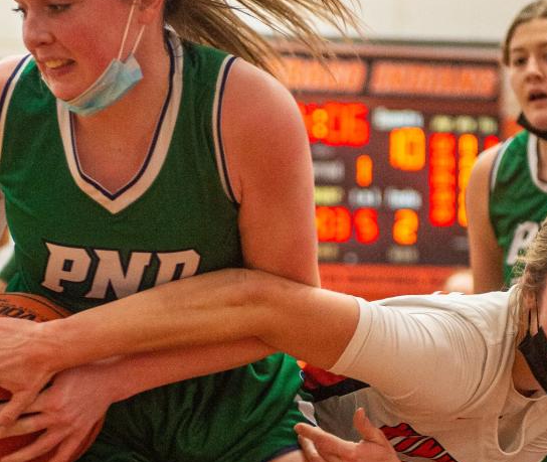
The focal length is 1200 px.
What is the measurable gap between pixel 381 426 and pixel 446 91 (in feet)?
14.5

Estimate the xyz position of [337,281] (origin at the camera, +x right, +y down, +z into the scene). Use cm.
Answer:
(36, 28, 678)

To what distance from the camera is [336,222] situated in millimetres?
6738

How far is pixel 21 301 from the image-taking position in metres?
2.38

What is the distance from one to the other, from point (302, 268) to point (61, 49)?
637mm

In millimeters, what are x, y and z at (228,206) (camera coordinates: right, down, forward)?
(-88, -48, 2374)

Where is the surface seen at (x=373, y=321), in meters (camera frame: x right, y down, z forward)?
(0.20, 0.18, 2.40)

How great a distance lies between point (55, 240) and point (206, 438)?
50cm

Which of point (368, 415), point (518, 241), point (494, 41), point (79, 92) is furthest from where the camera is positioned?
point (494, 41)

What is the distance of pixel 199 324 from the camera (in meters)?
2.31

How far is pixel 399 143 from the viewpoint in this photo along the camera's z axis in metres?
6.80

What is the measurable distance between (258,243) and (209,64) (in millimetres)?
367

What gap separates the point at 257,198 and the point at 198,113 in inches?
7.9

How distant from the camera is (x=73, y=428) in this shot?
7.45ft

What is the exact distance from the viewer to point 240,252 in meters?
2.48

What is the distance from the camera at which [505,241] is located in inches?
151

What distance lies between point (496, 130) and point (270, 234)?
4.65 meters

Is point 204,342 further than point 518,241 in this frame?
No

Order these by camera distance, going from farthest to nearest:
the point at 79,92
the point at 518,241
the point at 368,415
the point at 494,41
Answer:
the point at 494,41, the point at 518,241, the point at 368,415, the point at 79,92

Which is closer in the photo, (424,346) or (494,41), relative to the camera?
(424,346)

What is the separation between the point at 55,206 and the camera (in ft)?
7.77

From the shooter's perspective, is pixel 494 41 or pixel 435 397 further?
pixel 494 41

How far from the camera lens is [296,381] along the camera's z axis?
262 centimetres
